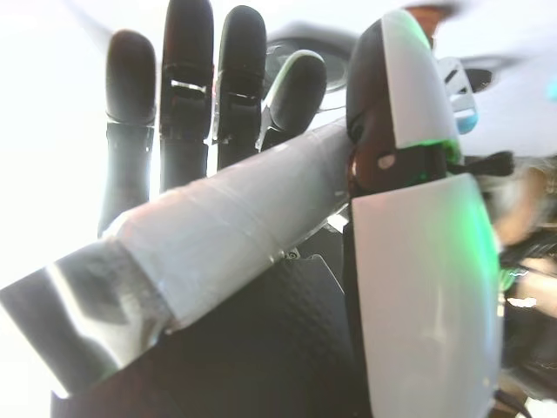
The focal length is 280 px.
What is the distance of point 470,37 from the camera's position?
23.6 cm

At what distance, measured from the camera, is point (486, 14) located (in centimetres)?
20.9

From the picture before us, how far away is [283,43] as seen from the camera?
27.8 cm

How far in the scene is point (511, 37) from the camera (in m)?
0.23

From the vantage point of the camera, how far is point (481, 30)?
228 millimetres

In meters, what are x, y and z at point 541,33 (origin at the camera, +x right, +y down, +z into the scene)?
(0.226, -0.165, 0.220)

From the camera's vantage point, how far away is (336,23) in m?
0.24

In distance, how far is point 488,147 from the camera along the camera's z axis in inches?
21.25

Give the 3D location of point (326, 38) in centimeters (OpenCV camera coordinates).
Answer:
(4.5, -17.9, 26.1)

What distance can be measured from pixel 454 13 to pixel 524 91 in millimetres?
186

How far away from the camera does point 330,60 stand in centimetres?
29.5

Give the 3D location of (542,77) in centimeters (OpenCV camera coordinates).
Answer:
(28.6, -16.0, 28.1)

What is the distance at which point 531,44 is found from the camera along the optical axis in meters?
0.23
